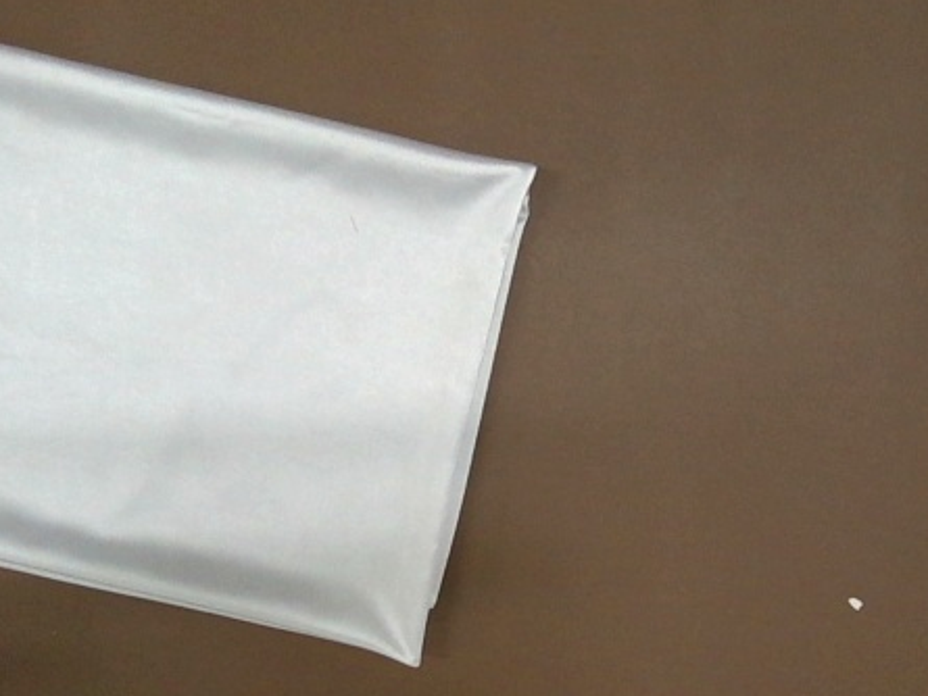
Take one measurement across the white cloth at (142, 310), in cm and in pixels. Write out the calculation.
Real size ≈ 34.7 cm
Opposite edges: (81, 581), (193, 92)
Apparent size = sqrt((193 - 81)^2 + (581 - 92)^2) = 502 px
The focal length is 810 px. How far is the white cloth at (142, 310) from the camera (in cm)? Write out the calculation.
Depth = focal length * real size / apparent size = 810 * 34.7 / 502 = 56.0 cm
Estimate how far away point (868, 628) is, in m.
0.58
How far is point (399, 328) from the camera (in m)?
0.55
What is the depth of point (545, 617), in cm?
57.8
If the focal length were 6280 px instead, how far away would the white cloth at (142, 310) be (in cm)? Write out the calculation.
Depth = focal length * real size / apparent size = 6280 * 34.7 / 502 = 434.1 cm
